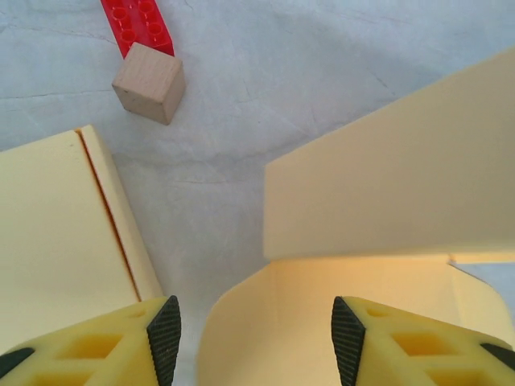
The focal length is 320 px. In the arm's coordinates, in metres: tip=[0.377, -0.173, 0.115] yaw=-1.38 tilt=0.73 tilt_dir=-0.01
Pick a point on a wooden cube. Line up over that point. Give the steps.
Wooden cube: at (149, 82)
Spot straight below the gripper: (225, 296)
Offset right in the image ~ -0.046 m
Offset up in the image ~ 0.114 m
Image right, in the arm's axes = (cos(yaw), sin(yaw)) = (cos(-1.38), sin(-1.38)) = (0.190, -0.982)
Image up, in the arm's axes = (-sin(yaw), cos(yaw)) = (0.982, 0.190)
Move = offset right * image right + offset up * image up = -0.046 * (0.190, -0.982) + 0.114 * (0.982, 0.190) = (0.103, 0.067) m
Target = tip + move = (0.377, -0.173) + (0.103, 0.067) = (0.480, -0.106) m
Length of the move = sqrt(0.103**2 + 0.067**2) = 0.123 m
Lined up before moving (within 0.02 m)? 0.123 >= 0.02, so no
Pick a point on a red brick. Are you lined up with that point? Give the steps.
Red brick: at (137, 24)
Spot straight below the gripper: (225, 296)
Offset right in the image ~ -0.059 m
Offset up in the image ~ 0.160 m
Image right, in the arm's axes = (cos(yaw), sin(yaw)) = (cos(-1.38), sin(-1.38)) = (0.190, -0.982)
Image up, in the arm's axes = (-sin(yaw), cos(yaw)) = (0.982, 0.190)
Move = offset right * image right + offset up * image up = -0.059 * (0.190, -0.982) + 0.160 * (0.982, 0.190) = (0.146, 0.088) m
Target = tip + move = (0.377, -0.173) + (0.146, 0.088) = (0.523, -0.085) m
Length of the move = sqrt(0.146**2 + 0.088**2) = 0.170 m
Lined up (within 0.02 m)? 0.170 >= 0.02, so no
